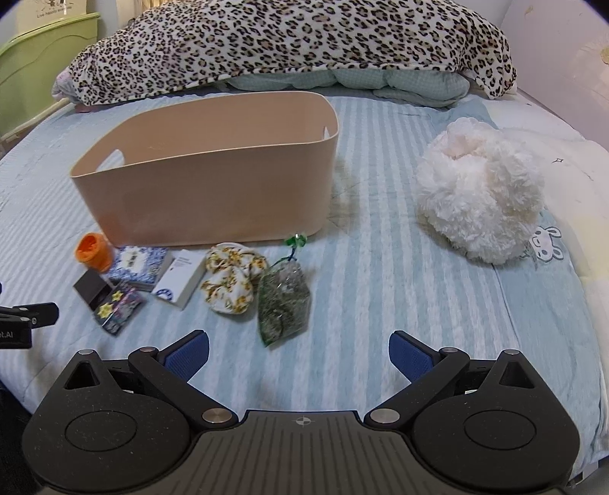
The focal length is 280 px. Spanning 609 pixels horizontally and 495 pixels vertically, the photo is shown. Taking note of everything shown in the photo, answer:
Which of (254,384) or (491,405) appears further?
(254,384)

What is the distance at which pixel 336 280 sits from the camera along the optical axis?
0.271 metres

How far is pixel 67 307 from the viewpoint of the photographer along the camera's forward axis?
0.775ft

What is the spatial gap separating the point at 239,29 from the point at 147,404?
0.786 m

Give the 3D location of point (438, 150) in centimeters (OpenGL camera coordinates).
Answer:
(17.4, 15.0, -31.3)

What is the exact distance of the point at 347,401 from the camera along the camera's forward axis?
201mm

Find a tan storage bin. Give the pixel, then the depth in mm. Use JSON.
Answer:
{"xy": [205, 187], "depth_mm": 230}

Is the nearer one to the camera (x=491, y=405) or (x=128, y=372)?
(x=491, y=405)

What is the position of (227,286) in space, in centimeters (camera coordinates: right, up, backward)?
(-6.5, -1.7, -24.0)

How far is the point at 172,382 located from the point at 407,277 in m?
0.249

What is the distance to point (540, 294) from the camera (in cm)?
25.5

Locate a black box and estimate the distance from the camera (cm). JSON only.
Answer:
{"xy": [91, 289], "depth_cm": 22.3}

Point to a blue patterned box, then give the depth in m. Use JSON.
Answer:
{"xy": [139, 264], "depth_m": 0.252}

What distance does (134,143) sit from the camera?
1.115ft

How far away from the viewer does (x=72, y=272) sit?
0.872 feet

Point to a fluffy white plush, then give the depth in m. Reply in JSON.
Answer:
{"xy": [479, 190], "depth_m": 0.251}

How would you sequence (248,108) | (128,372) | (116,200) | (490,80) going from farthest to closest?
(490,80) → (248,108) → (116,200) → (128,372)

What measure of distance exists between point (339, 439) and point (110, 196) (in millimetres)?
281

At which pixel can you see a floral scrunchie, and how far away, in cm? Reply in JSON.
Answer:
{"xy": [232, 280], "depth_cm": 23.8}

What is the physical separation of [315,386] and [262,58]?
0.730m

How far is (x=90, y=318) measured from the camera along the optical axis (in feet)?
0.762

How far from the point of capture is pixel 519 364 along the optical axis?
0.070 m

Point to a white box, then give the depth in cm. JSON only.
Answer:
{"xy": [178, 277], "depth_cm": 25.2}
